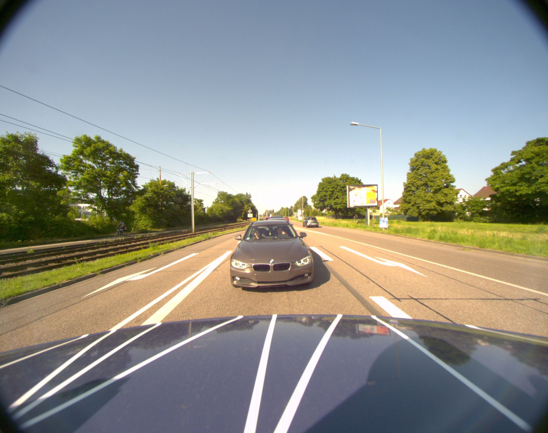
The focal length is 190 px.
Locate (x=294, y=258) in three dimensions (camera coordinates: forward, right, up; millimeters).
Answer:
(3944, 403, -809)

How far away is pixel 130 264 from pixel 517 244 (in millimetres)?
16352

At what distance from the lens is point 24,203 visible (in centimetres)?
1578

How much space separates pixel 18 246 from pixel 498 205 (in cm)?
6021

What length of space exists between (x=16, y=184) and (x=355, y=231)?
95.4 feet

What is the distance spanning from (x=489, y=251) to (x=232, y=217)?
7063 centimetres

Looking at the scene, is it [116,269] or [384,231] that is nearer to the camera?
[116,269]

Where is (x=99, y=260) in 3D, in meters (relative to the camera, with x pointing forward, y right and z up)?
(9.04, -8.23, -1.96)

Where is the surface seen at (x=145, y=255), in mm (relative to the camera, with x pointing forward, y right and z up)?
(9080, -6127, -1737)

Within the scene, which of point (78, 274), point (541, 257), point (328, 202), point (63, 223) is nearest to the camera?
point (78, 274)

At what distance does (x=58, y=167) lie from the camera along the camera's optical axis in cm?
1827

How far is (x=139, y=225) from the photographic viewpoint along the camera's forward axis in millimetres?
29943

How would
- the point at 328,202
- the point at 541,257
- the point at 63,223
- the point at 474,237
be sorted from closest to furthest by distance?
1. the point at 541,257
2. the point at 474,237
3. the point at 63,223
4. the point at 328,202

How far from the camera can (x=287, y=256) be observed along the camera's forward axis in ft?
13.0

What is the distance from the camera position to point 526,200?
87.4ft

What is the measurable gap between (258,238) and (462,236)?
13393 mm

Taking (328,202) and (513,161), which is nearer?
(513,161)

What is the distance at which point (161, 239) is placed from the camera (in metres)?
18.2

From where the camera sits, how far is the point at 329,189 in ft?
192

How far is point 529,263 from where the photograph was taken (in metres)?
6.67

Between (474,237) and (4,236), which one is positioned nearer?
(474,237)

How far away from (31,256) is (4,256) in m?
2.21

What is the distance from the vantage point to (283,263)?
3.71 m
